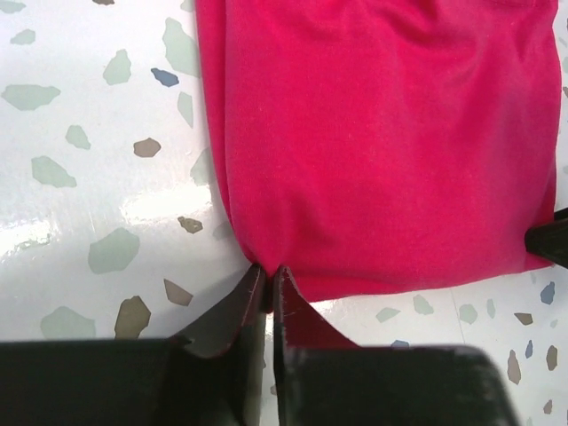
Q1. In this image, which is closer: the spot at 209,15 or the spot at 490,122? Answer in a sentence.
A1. The spot at 209,15 is nearer the lens.

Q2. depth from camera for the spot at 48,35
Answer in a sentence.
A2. The depth is 12.9 cm.

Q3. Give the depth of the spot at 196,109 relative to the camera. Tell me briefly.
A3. Approximately 14.9 cm.

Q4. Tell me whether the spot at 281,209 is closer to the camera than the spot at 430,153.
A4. Yes

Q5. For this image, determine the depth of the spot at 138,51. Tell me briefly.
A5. 14.1 cm or so.

